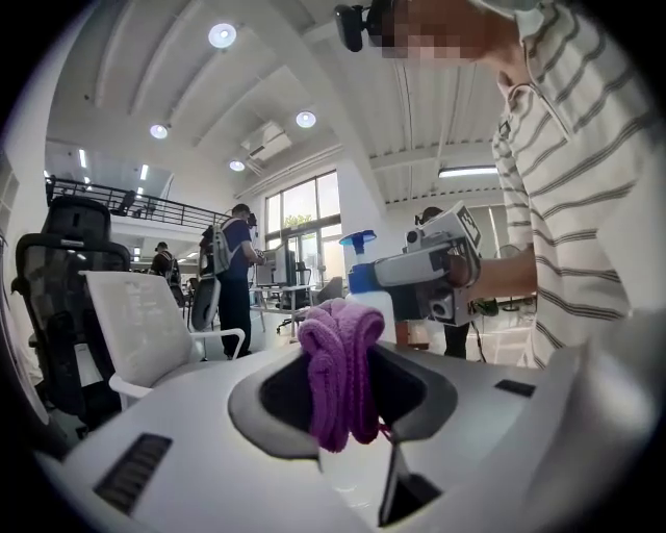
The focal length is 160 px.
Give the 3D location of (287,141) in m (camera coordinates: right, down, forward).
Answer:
(-1.453, -3.773, 3.952)

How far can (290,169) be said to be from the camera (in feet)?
15.062

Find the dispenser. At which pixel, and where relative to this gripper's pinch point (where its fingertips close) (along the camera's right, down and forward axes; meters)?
[367, 292], offset (0.020, -0.030, 0.022)

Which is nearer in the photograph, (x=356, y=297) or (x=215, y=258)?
(x=356, y=297)

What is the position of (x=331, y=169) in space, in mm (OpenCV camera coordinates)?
(-129, -3051, 4558)

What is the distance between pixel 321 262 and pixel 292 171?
3.202 m

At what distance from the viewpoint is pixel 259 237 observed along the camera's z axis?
5.599 metres

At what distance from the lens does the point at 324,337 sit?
0.082 metres

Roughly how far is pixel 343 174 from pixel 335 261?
2.583 meters

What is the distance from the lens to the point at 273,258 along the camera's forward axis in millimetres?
1724

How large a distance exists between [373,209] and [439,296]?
4.056 meters

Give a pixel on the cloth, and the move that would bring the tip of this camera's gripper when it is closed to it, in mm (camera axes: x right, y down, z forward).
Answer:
[340, 364], offset (-5, 1, -33)

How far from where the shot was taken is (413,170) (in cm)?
234.0

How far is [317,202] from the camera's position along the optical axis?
493.5 cm

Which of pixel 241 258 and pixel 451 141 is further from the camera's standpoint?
pixel 451 141

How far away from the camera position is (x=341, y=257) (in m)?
4.624

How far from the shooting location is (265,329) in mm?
2442

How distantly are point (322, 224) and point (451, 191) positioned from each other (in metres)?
3.643

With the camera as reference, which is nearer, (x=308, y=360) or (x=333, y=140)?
(x=308, y=360)
